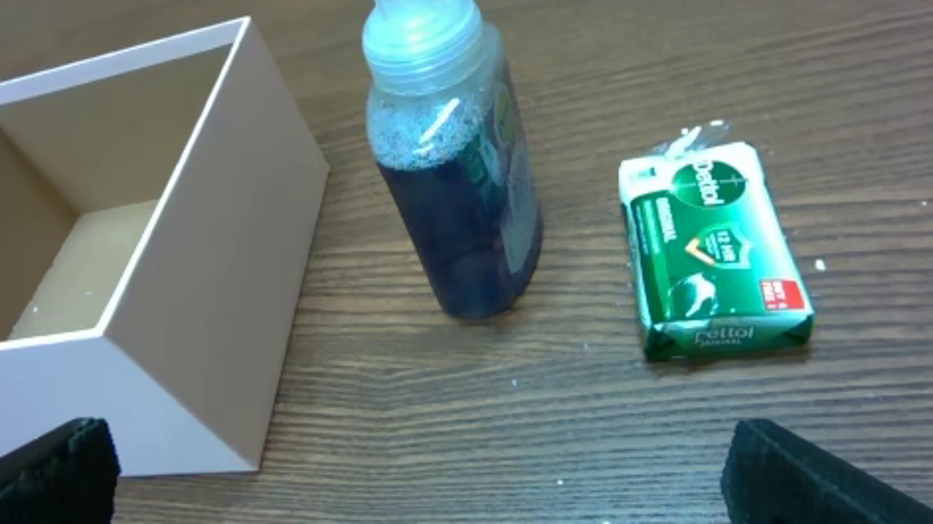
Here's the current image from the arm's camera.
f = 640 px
how wide the green-and-white Dettol soap packet is? roughly 2.1 inches
